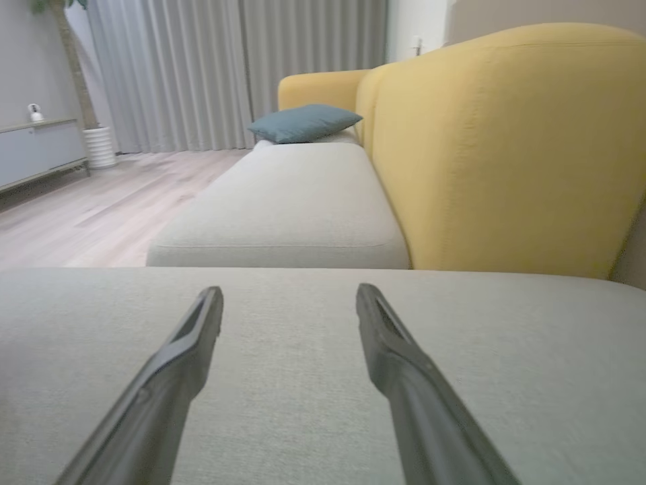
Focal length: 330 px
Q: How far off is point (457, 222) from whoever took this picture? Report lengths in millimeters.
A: 576mm
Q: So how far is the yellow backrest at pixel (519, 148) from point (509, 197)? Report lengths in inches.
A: 2.8in
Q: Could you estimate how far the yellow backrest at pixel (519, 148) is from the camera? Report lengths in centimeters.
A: 51.1cm
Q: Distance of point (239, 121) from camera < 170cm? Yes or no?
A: no
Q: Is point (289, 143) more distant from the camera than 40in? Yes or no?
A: yes
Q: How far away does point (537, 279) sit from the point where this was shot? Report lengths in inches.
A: 19.0in
